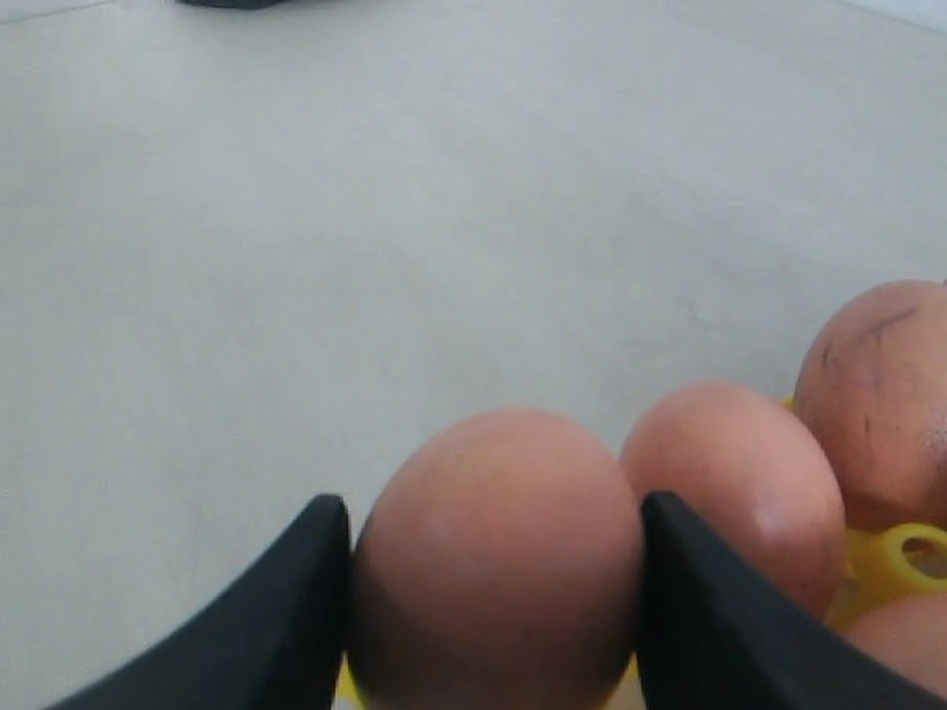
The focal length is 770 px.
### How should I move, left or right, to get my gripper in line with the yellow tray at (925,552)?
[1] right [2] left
[1] right

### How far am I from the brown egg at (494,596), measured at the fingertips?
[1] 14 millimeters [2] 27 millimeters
[2] 27 millimeters

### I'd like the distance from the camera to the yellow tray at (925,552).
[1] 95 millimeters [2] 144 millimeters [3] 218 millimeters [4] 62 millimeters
[2] 144 millimeters

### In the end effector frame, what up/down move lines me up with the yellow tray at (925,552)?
down: 14 millimeters

